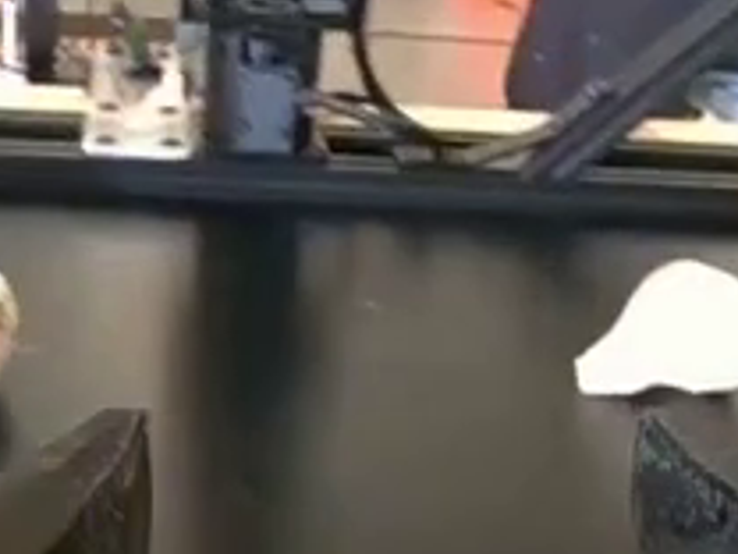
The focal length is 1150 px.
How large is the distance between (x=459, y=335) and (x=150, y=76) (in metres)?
0.272

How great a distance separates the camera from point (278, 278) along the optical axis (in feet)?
1.525

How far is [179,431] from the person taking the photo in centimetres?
35.4

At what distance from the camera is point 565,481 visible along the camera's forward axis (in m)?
0.356

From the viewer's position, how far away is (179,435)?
1.155 ft

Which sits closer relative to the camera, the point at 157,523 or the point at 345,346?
the point at 157,523

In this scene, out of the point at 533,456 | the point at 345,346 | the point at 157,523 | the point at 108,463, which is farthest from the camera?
the point at 345,346

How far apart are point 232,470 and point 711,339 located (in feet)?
0.571

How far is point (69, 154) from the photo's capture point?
0.524 meters

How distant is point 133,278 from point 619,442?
195 millimetres

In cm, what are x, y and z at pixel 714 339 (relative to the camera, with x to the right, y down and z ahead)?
(11.8, 2.1, 40.3)

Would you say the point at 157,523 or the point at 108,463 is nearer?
the point at 108,463

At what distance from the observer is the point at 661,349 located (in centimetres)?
40.5

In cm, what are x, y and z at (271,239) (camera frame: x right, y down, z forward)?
(-4.3, -1.6, 49.9)

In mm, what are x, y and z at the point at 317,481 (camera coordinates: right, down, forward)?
(-16, 60, 339)

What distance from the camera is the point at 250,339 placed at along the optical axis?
41.4 cm

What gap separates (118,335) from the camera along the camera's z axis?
1.328 ft

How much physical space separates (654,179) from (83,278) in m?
0.295

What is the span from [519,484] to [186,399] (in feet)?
0.359

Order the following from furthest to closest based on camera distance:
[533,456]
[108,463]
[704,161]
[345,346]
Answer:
[704,161], [345,346], [533,456], [108,463]

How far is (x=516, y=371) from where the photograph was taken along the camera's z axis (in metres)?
0.418

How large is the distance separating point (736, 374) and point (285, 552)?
184mm
